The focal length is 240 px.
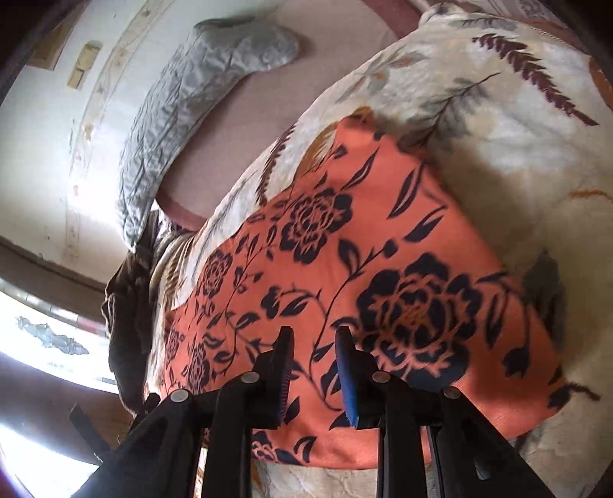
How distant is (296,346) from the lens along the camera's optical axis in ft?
0.519

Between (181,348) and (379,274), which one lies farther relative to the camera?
(181,348)

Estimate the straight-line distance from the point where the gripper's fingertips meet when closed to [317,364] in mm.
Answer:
28

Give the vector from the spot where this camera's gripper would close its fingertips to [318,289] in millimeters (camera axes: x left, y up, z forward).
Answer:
(-4, 23, 32)

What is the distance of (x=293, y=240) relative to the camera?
0.204 meters

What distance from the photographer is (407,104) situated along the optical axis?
18.0 centimetres

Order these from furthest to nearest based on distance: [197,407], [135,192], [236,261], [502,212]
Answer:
[135,192] > [236,261] > [502,212] > [197,407]

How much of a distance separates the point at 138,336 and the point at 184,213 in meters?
0.398

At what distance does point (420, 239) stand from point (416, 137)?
0.385ft

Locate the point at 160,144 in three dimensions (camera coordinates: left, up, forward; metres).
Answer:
(0.292, 0.243, 0.337)

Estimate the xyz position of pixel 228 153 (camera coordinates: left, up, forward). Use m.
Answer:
(0.174, 0.247, 0.434)

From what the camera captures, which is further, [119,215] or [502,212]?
[119,215]

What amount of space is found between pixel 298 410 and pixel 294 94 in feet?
1.563

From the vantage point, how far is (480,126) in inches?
4.70

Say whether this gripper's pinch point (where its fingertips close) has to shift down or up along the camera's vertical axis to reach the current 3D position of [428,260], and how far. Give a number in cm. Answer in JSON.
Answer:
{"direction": "up", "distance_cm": 4.1}

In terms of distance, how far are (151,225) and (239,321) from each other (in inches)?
27.81

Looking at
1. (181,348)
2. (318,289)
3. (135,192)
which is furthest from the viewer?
(135,192)

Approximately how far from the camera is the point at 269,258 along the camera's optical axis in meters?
0.218

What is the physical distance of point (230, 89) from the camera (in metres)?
0.319

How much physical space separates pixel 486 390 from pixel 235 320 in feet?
0.673

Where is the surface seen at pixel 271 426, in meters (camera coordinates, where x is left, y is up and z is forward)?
(0.014, -0.054, 0.067)

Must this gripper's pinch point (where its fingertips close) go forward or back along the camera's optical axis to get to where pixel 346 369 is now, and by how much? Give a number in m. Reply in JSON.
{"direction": "back", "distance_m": 0.043}

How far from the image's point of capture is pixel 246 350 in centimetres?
19.1

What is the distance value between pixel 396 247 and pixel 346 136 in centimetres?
13.3

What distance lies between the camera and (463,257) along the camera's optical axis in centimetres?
9.3

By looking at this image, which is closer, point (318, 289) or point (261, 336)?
point (318, 289)

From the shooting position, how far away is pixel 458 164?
133 millimetres
